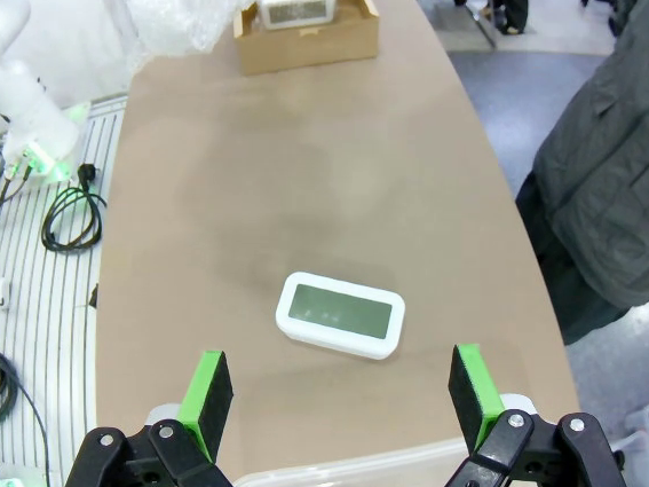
<question>Check the photo: how much farther is the point at (508,141) than the point at (134,358)? Report lengths in mm. No need to be exact. Format: JSON</question>
<answer>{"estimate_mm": 1267}</answer>
<question>Out of the point at (93,324) and the bare clock at pixel (341,314), which one is the farther away? Format: JSON</question>
<answer>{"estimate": "point at (93,324)"}</answer>
<question>Depth of the point at (7,224) from the viewer? Report lengths in mm. No need to be exact. Format: JSON</question>
<answer>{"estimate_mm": 755}</answer>
<question>Is the point at (152,146) more remote from the camera than the point at (529,28)? Format: JSON</question>
<answer>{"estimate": false}</answer>
<question>From the camera, how far is the point at (361,306)? Report lengths in mm. No need to be exact. Format: JSON</question>
<answer>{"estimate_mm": 447}</answer>
